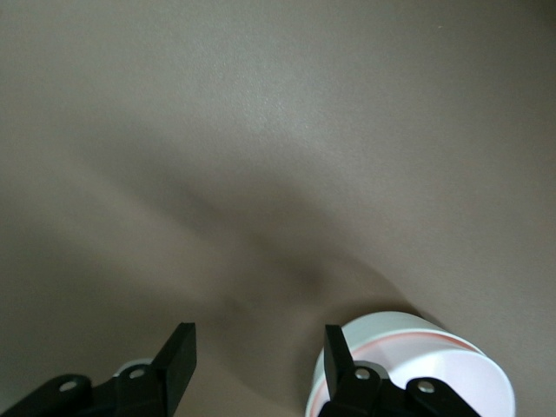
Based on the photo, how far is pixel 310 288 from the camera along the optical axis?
0.753 feet

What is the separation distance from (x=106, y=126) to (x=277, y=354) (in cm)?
18.9

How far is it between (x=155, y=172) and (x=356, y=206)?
0.13 metres

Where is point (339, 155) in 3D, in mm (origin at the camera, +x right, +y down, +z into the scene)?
(37, -35, 212)

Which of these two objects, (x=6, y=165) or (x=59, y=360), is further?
(x=59, y=360)

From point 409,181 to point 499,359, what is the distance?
0.496 feet

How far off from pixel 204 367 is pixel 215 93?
0.612 feet

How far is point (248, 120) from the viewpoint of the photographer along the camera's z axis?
20.6cm

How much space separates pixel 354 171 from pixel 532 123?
0.12m

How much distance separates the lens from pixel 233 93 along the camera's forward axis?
0.665 ft

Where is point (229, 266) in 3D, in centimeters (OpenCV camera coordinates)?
(-3.4, 3.6, 22.4)

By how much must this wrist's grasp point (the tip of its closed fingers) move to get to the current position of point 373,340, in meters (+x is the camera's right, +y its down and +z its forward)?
(0.063, 0.010, 0.026)

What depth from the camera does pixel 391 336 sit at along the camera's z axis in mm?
190

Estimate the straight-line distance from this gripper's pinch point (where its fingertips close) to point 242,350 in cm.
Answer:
8.2

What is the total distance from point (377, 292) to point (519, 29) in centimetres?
18.5

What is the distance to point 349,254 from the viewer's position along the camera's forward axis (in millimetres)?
225

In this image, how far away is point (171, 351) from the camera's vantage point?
0.424ft

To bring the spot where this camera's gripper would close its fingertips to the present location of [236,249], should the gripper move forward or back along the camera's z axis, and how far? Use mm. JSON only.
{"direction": "forward", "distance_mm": 58}

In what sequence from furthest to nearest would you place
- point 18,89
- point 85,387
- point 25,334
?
point 25,334
point 18,89
point 85,387

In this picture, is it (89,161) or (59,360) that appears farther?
(59,360)

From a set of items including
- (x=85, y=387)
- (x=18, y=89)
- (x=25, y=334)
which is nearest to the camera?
(x=85, y=387)

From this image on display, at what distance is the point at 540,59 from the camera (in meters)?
0.20

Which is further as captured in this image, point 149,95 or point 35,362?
point 35,362

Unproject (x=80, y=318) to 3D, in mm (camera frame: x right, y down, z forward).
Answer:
(-137, 73, 228)

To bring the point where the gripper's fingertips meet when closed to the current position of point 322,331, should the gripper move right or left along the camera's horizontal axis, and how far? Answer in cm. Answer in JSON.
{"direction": "right", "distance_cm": 4.0}

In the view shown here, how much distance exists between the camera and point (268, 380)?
242 mm

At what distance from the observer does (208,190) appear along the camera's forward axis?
8.42 inches
